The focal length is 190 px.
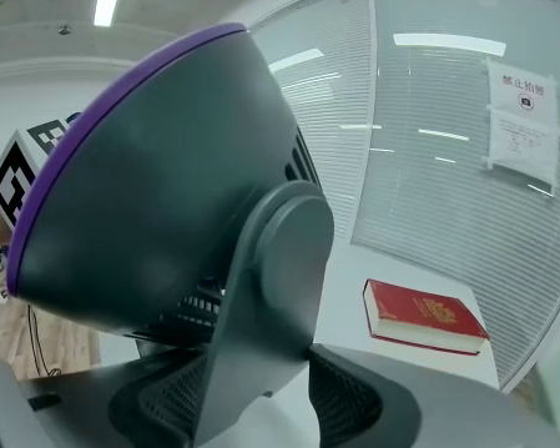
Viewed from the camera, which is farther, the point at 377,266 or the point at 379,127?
the point at 379,127

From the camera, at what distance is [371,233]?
910 mm

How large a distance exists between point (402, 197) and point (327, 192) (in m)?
0.38

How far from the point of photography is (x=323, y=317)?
1.175 ft

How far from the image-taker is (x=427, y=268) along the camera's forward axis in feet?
2.42

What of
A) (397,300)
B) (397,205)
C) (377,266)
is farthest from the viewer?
(397,205)

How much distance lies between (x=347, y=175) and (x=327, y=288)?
2.242 feet

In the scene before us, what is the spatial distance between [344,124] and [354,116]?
2.50 inches

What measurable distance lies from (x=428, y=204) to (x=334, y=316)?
2.334 feet

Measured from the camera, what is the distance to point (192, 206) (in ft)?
0.16

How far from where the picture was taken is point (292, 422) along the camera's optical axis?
0.15 m

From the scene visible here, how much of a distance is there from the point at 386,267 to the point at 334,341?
50.8cm

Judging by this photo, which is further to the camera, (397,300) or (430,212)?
(430,212)

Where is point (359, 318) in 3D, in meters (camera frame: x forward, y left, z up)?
(0.364, -0.177, -0.199)

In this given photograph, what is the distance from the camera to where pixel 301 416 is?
0.16m

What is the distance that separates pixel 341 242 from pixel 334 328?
0.67m

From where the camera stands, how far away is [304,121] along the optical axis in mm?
1099

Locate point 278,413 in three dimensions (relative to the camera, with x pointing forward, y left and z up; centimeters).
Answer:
(15.7, -0.5, -22.1)

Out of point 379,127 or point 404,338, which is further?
point 379,127

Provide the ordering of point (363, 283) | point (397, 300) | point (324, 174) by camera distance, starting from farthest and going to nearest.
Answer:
point (324, 174) > point (363, 283) > point (397, 300)

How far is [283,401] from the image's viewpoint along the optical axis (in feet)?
0.57

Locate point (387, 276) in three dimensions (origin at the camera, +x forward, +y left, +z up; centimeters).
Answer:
(60.8, -38.0, -17.2)

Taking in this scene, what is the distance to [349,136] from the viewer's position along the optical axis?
36.92 inches
